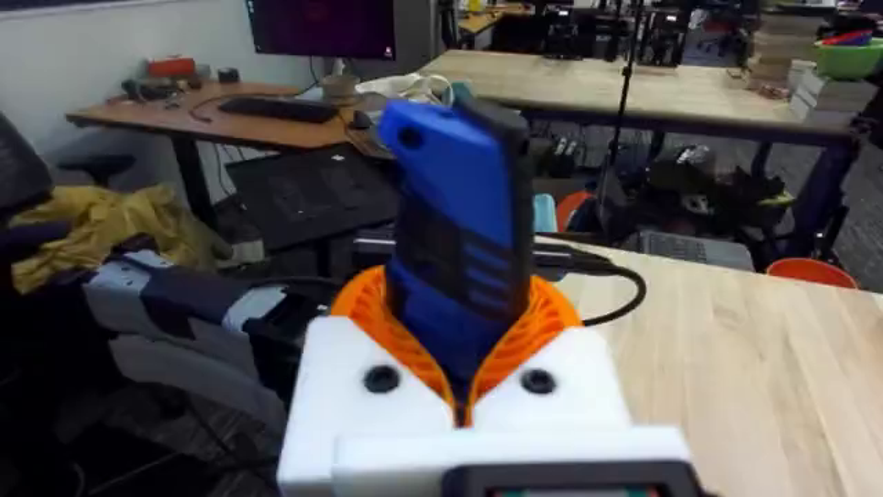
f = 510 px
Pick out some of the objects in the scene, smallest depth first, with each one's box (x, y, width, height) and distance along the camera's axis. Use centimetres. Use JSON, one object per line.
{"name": "orange bowl", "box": [766, 258, 92, 31], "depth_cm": 98.6}
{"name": "black keyboard", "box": [642, 233, 66, 29], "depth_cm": 102.4}
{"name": "yellow plastic bag", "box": [11, 185, 206, 108], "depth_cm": 140.0}
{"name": "black computer mouse", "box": [349, 110, 24, 20], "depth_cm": 152.0}
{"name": "stack of books", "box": [789, 70, 88, 57], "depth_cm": 157.0}
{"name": "green bowl", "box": [815, 39, 68, 41], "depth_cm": 158.3}
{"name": "black keyboard", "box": [218, 97, 120, 27], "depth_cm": 166.7}
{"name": "computer monitor", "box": [247, 0, 149, 61], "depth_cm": 174.2}
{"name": "red box", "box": [148, 58, 48, 19], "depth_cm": 192.4}

